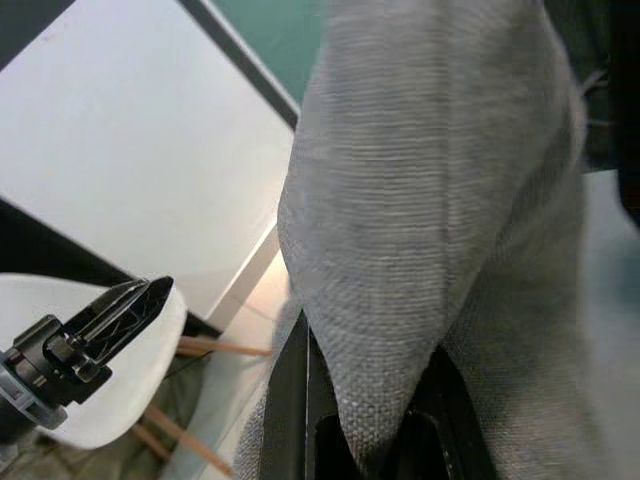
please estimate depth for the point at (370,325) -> approx. 2.4 in
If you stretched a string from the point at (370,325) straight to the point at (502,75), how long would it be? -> approx. 1.8 in
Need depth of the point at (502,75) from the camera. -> approx. 2.5 in
